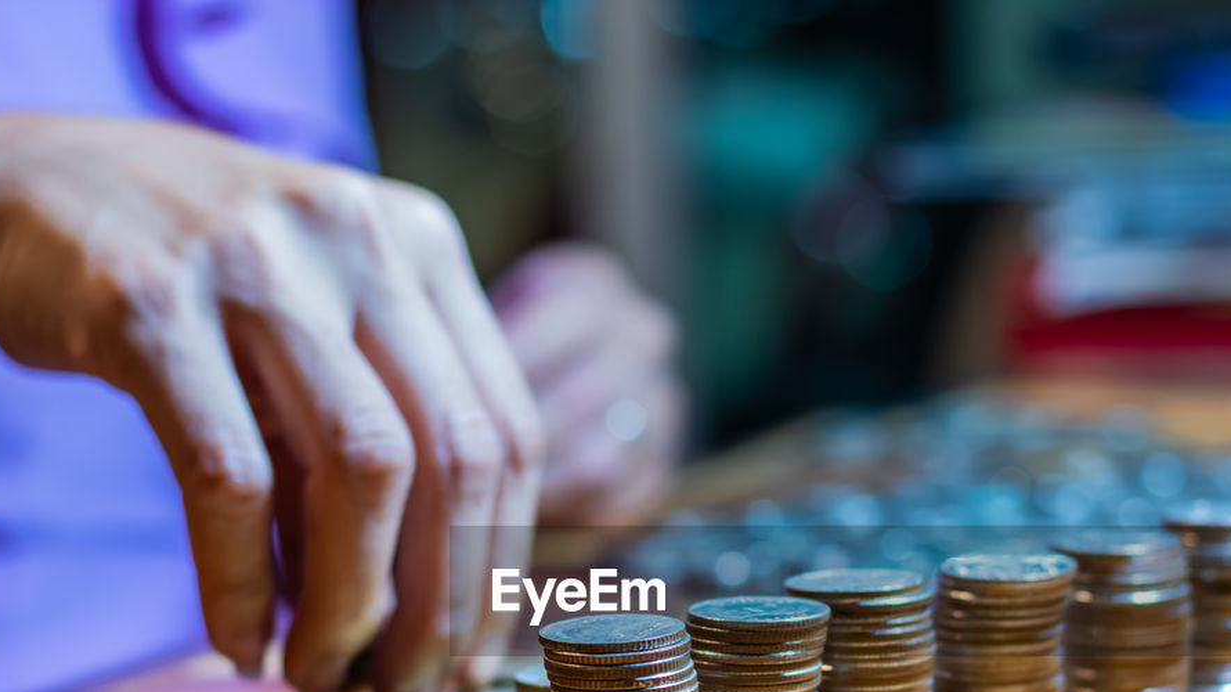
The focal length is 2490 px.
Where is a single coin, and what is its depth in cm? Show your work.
Location: (758, 612)
Edges: (685, 613), (830, 612)
Apparent span = √((830 − 685)² + (613 − 612)²) = 145 px
Real span ≈ 2.0 cm
Distance from the camera = focal length × real span / apparent span = 2490 × 2.0 / 145 = 34.3 cm
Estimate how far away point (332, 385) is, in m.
0.37
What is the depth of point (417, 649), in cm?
39.3
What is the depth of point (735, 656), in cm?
34.4
